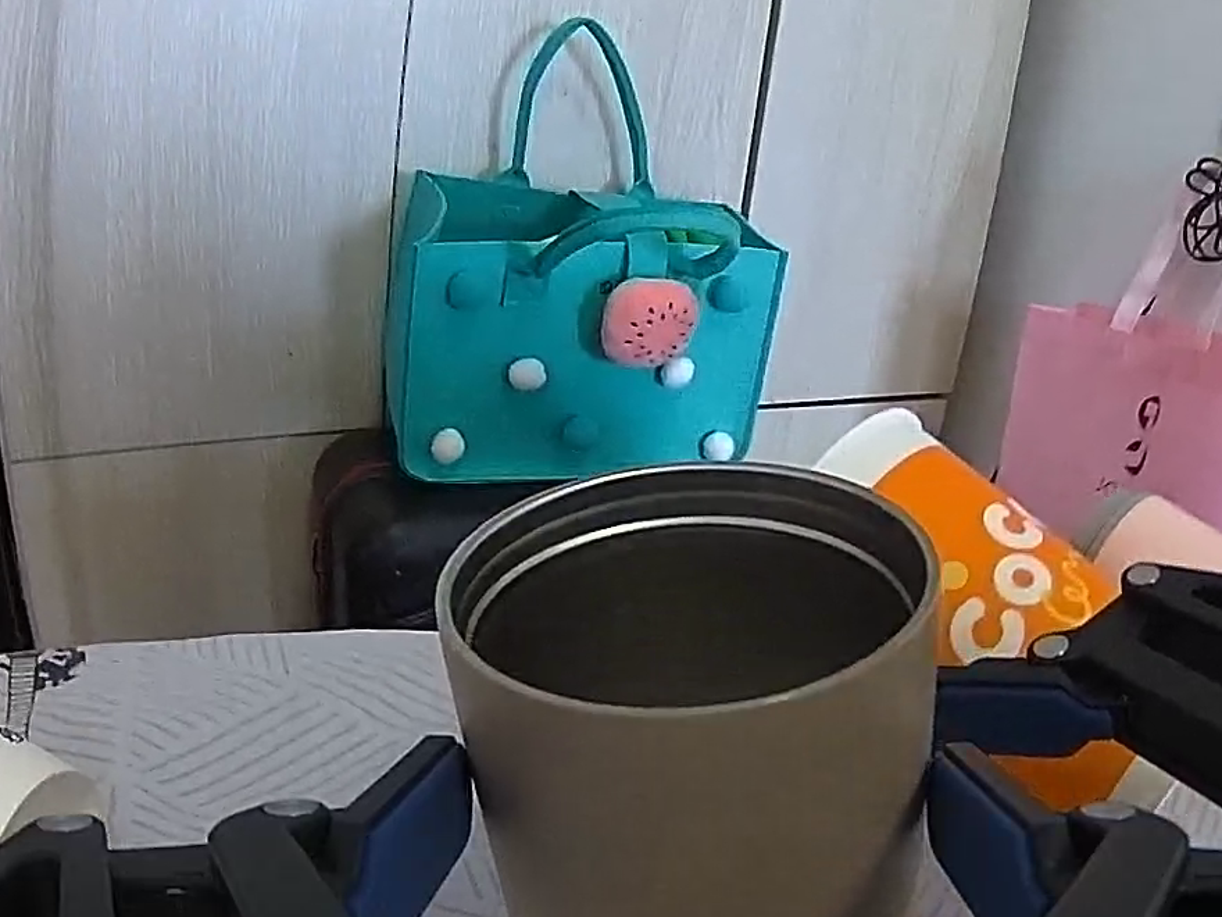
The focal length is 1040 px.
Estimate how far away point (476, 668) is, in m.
0.130
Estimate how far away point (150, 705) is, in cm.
25.6
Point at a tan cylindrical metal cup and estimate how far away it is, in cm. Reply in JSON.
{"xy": [689, 664], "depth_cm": 17.9}
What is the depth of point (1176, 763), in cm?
16.0
